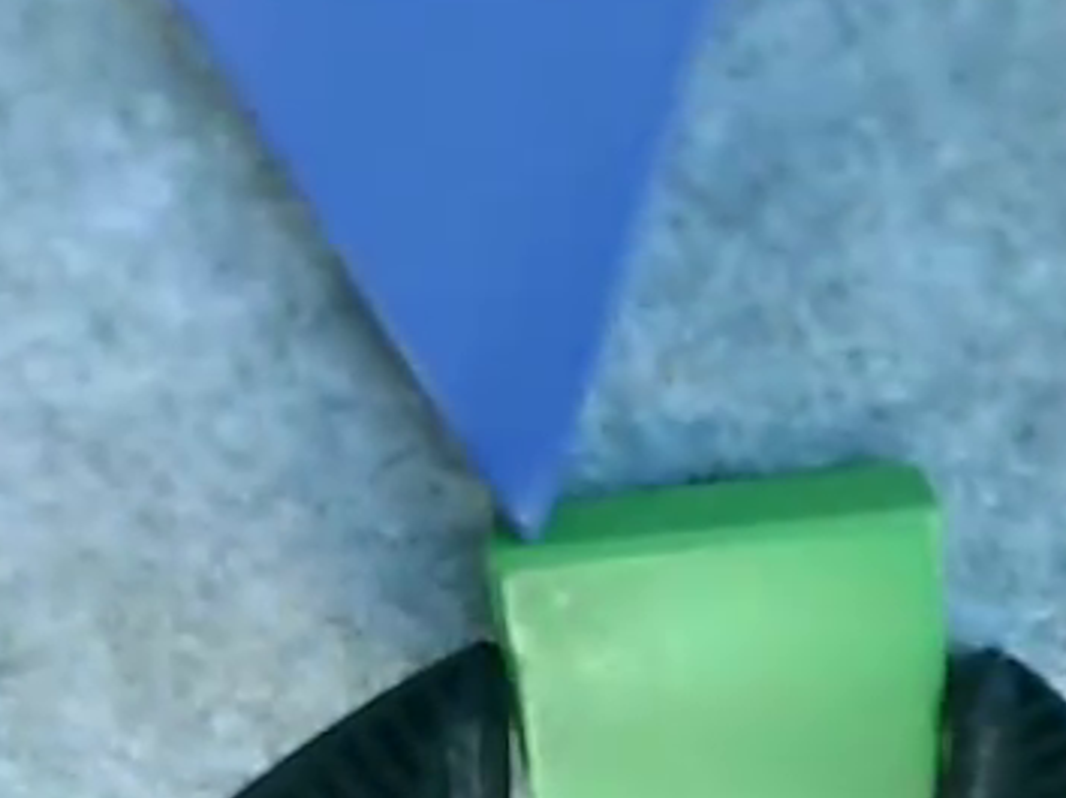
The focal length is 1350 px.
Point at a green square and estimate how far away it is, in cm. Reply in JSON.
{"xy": [721, 663], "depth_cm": 10.6}
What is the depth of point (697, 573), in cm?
10.2
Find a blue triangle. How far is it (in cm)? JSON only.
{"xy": [423, 49], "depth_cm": 9.0}
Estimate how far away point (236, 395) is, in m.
0.11
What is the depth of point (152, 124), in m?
0.10
